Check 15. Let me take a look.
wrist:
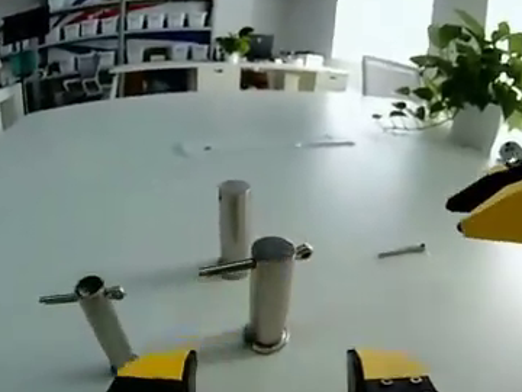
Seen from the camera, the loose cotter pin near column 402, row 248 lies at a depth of 247 mm.
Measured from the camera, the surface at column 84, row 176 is 346 mm away.
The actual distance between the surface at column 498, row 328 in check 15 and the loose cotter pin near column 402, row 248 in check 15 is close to 112 mm.
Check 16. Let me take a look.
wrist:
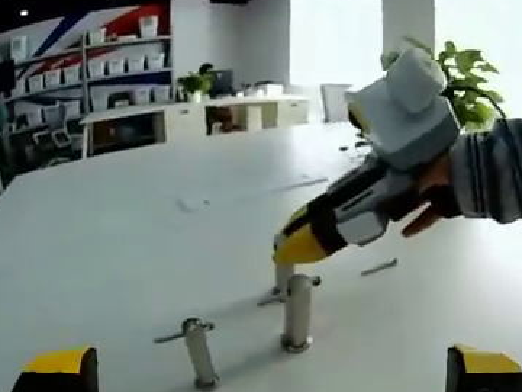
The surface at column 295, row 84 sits 4439 mm from the camera.
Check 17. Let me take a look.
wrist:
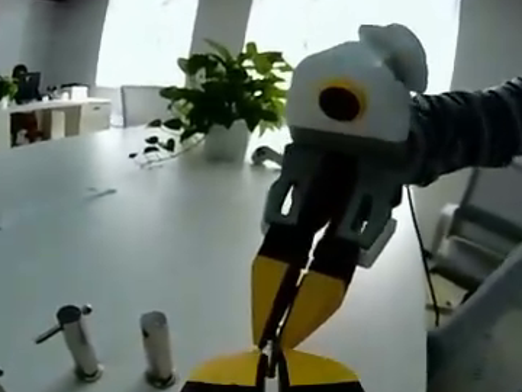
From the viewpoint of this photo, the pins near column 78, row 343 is 172 mm away.
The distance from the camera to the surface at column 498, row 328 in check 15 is 162 mm.
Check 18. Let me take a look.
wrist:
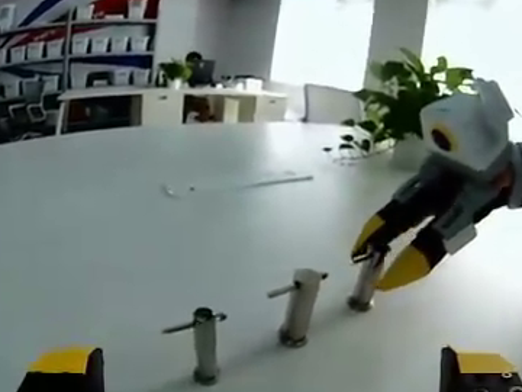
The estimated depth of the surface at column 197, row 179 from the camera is 551 mm.
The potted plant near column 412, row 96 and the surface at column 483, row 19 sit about 2191 mm from each other.
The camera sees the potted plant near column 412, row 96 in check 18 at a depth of 773 mm.
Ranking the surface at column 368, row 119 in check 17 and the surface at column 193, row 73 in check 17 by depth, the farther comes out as the surface at column 193, row 73 in check 17.
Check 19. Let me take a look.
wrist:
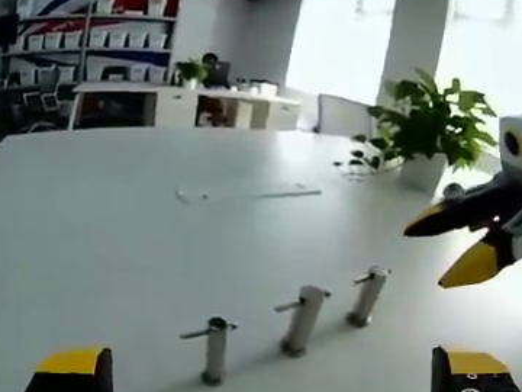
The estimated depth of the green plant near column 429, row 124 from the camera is 770 mm.
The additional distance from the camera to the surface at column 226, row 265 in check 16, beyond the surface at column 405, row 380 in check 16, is 160 mm.
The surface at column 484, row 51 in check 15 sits 571 mm from the camera.
